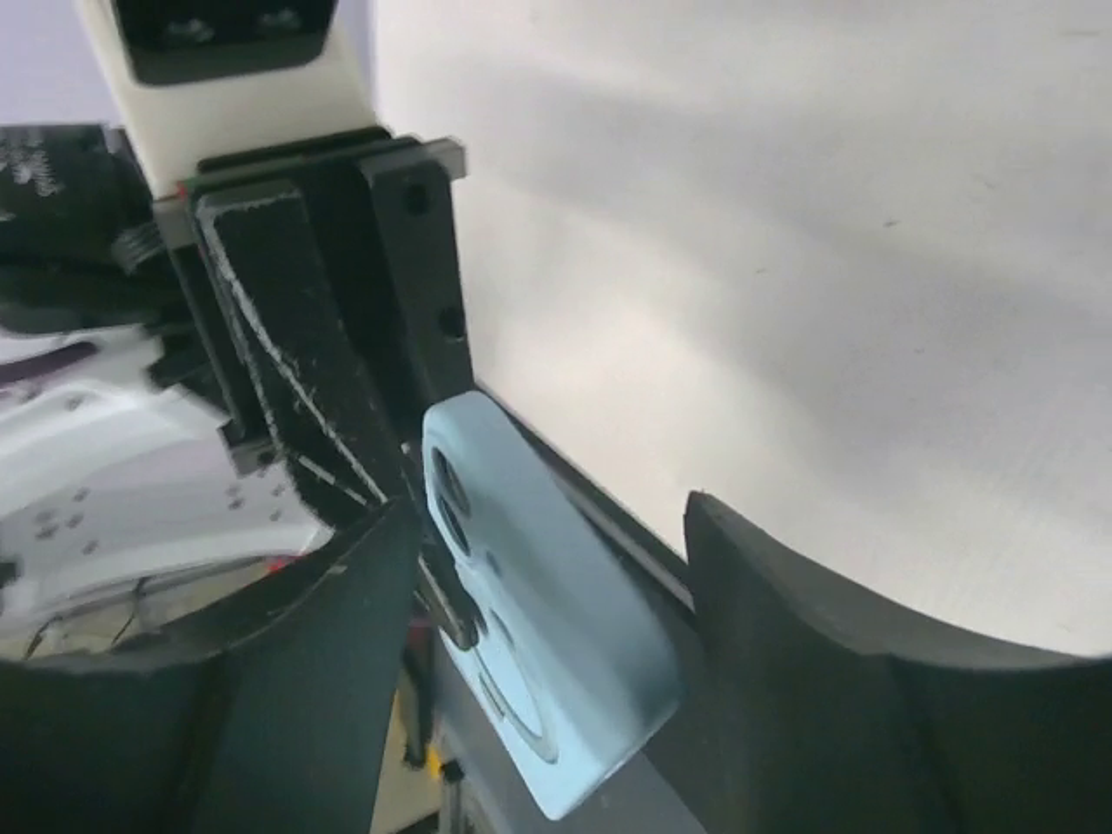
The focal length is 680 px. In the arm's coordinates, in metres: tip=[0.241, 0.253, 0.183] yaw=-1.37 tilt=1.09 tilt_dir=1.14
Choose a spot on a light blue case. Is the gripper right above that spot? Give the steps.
Light blue case: pixel (574, 668)
Going straight down, the gripper lands at: (551, 506)
Offset right in the image ≈ 0.027 m
Offset up in the image ≈ -0.020 m
Image right, in the arm's axes = (cos(yaw), sin(yaw)) = (cos(-1.37), sin(-1.37)) = (0.199, -0.980)
Image up, in the arm's axes = (-sin(yaw), cos(yaw)) = (0.980, 0.199)
Move = offset right × image right + offset up × image up = 0.027 × (0.199, -0.980) + (-0.020) × (0.980, 0.199) = (-0.014, -0.030) m
Target = tip + move = (0.241, 0.253) + (-0.014, -0.030) = (0.227, 0.223) m
Distance to move = √((-0.014)² + (-0.030)²) = 0.033 m
Lined up (within 0.02 m)? 0.033 ≥ 0.02, so no
